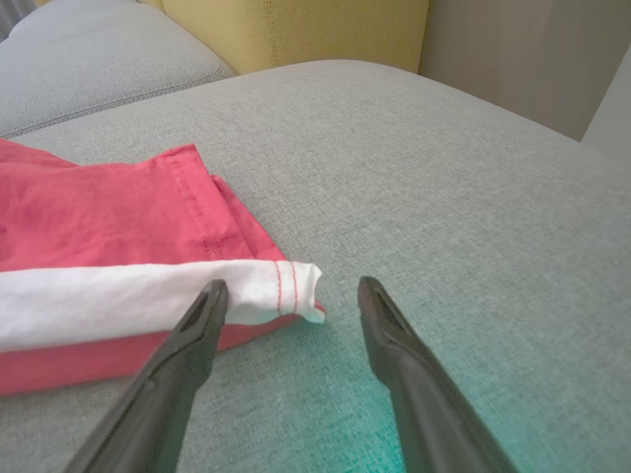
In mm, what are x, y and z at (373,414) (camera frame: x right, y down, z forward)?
(19, 57, 101)

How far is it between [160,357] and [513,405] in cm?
10.9

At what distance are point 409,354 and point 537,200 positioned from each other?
0.14 meters

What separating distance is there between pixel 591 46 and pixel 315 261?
25.02 inches

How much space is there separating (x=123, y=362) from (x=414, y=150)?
192 millimetres

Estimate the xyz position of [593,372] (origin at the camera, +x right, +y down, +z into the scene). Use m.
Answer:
(0.096, 0.047, 0.113)

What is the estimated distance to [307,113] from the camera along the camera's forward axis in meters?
0.26

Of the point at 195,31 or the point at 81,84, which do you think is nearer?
the point at 81,84

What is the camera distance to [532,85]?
1.657ft

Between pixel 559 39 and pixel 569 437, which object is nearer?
pixel 569 437

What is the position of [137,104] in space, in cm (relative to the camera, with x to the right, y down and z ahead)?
(-17.5, -13.0, 31.2)

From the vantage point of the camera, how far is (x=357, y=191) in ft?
0.59

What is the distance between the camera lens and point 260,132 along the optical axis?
233mm

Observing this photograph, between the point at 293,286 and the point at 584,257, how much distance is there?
133mm

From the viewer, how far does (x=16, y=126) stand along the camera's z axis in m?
0.41

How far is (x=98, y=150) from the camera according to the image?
22.2 centimetres

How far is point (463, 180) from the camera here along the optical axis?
0.616ft

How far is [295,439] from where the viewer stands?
0.10 meters

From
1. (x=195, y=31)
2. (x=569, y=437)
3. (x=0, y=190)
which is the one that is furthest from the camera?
(x=195, y=31)

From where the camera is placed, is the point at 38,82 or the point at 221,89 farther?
the point at 38,82

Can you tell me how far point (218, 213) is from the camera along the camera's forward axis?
0.14 metres

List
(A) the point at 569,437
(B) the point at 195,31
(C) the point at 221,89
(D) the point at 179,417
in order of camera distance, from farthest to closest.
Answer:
(B) the point at 195,31, (C) the point at 221,89, (A) the point at 569,437, (D) the point at 179,417

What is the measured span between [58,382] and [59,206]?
7.4 cm
